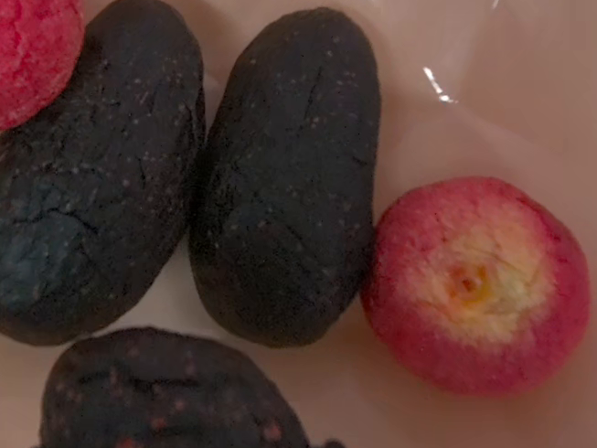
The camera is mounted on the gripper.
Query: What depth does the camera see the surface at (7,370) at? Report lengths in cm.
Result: about 15.9 cm
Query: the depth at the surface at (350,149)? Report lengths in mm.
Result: about 166 mm
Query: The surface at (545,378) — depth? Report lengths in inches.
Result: about 6.7 in
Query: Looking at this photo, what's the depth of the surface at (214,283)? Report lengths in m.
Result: about 0.159 m
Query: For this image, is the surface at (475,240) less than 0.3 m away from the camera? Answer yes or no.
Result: yes
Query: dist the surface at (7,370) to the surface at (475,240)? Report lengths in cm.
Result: about 12.2 cm
